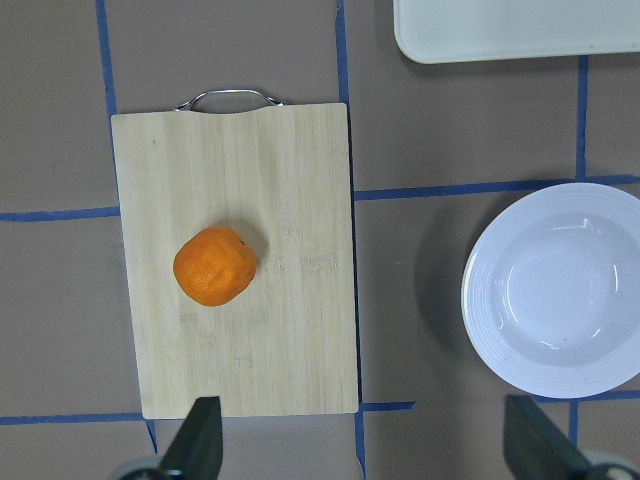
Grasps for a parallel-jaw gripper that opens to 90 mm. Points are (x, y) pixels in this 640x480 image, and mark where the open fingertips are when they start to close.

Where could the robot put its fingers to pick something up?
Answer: [[184, 230], [247, 300]]

